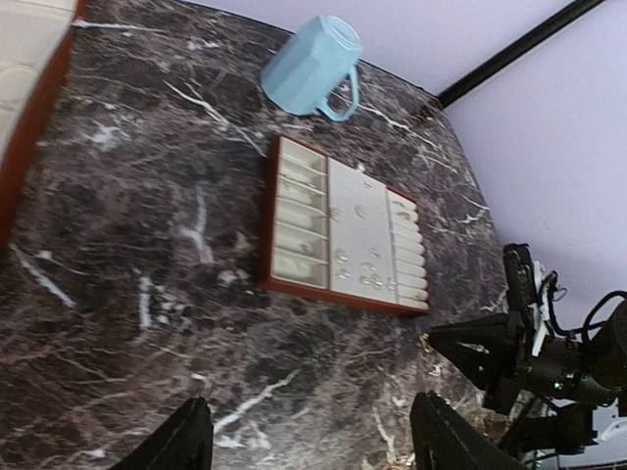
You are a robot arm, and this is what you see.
Query: How far into the scene is the cream-lined tray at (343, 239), counting from the camera? Reply in plain English.
Result: The distance between the lens and the cream-lined tray is 12.7 inches.
Query: The cream-lined tray on the left side of the tool? Answer yes or no.
Result: No.
